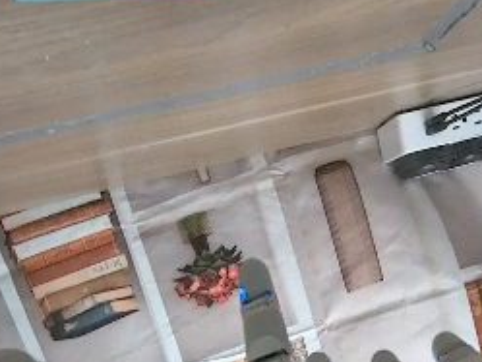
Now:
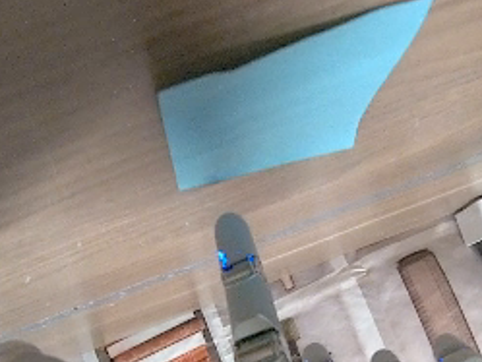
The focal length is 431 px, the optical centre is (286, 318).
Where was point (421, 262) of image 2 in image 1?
[337, 172]
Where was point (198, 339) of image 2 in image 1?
[104, 222]
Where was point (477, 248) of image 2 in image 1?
[392, 166]
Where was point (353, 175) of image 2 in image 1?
[238, 39]
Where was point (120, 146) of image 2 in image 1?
out of view
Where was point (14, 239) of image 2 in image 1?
out of view
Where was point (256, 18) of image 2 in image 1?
out of view
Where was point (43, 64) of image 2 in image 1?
out of view
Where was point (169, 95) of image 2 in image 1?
out of view
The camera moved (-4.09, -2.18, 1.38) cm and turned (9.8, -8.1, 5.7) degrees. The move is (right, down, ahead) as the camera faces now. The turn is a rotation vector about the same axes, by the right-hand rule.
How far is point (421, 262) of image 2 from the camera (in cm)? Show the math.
Match in image 1: (337, 172)
Lens distortion: small, but non-square pixels can throw off triangulation
Estimated depth ≈ 57.7 cm
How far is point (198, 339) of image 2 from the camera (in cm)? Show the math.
Match in image 1: (104, 222)
Lens distortion: small, but non-square pixels can throw off triangulation
Estimated depth ≈ 58.7 cm
